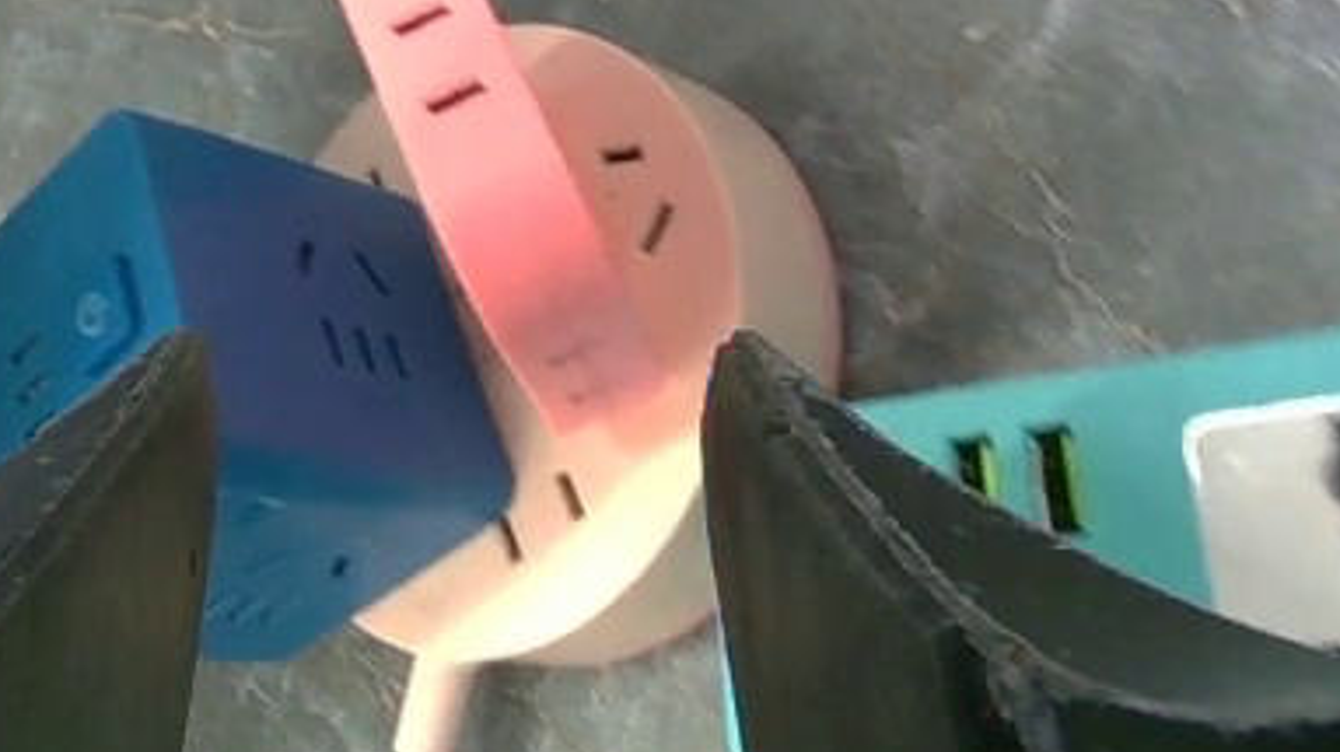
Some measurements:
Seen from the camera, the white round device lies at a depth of 21.2 cm.
